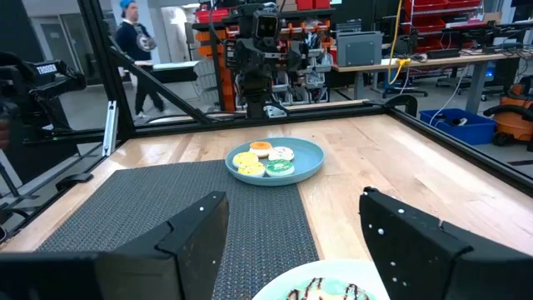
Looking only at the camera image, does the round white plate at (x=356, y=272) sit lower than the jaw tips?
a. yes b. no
a
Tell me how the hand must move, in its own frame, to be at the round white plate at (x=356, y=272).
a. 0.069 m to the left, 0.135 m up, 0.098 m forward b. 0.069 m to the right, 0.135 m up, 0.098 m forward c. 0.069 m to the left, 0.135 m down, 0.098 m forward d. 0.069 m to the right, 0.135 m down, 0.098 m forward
d
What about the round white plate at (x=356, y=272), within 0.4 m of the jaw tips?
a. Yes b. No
a
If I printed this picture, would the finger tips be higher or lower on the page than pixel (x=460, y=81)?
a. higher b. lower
b
